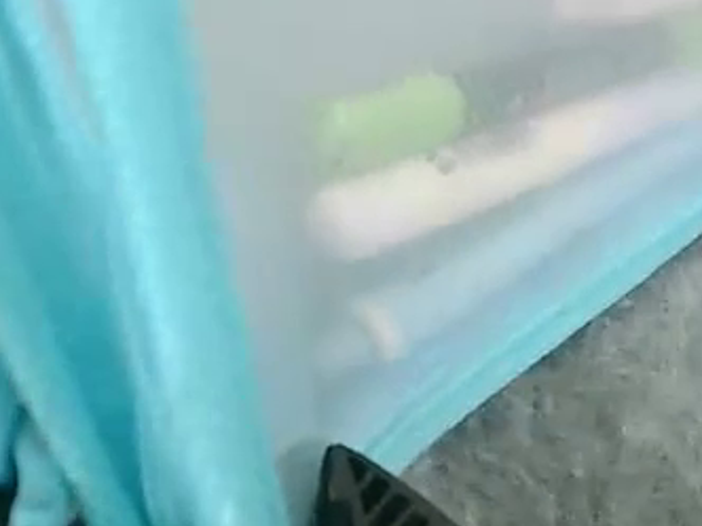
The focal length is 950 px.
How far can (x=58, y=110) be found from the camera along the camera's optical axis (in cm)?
8.0

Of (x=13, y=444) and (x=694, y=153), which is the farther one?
(x=694, y=153)

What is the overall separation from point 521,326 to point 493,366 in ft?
0.035

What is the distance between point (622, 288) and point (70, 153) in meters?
0.168

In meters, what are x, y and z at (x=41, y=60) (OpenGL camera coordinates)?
(-0.025, 0.017, -0.079)

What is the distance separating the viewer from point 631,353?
224 mm

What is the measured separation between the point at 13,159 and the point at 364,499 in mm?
61

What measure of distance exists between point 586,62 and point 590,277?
4.5cm

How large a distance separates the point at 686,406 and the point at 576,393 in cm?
2.7

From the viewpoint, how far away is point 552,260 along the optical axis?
200 millimetres

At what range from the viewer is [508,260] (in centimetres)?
19.3

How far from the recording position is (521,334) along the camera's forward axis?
0.666ft

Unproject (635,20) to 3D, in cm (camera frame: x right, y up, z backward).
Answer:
(6.0, 5.1, -20.8)

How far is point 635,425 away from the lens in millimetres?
222

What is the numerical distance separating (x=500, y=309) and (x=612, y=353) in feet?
0.145

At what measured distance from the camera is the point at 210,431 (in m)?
0.085

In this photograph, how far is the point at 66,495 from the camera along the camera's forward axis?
8.7 cm

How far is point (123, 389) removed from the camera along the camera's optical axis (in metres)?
0.087

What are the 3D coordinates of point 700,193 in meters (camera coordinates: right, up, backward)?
(0.080, 0.016, -0.222)

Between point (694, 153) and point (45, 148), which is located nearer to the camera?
point (45, 148)
